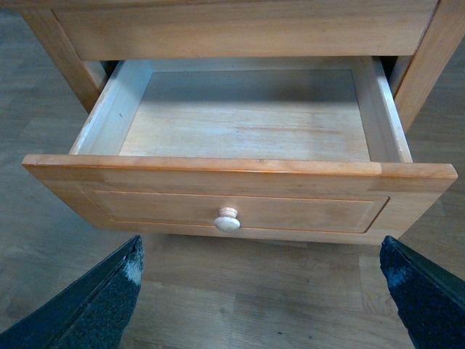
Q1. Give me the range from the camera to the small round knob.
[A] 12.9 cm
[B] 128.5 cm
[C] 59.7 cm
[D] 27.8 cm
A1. D

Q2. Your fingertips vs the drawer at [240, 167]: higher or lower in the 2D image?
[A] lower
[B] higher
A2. A

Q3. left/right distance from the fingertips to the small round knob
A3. Left by 1.4 cm

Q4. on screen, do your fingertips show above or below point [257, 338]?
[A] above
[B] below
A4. A

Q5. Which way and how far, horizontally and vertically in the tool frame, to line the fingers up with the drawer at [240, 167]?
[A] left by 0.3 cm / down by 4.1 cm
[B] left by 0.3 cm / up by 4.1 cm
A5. A

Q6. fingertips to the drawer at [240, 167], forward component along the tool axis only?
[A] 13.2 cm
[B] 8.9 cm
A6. A

